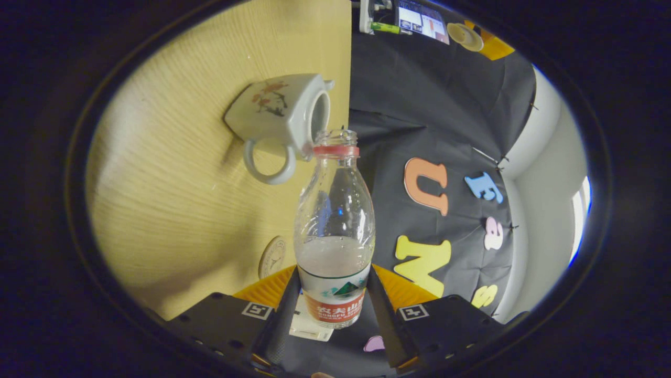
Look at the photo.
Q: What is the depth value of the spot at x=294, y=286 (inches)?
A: 4.3 inches.
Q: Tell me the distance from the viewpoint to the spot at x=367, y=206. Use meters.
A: 0.111 meters.
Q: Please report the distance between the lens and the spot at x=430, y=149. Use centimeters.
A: 78.8 centimeters.
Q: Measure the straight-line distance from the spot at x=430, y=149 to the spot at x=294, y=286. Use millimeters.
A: 936 millimeters.
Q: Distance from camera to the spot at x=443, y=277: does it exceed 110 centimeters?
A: No.
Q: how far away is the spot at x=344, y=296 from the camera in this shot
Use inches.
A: 4.2 inches.
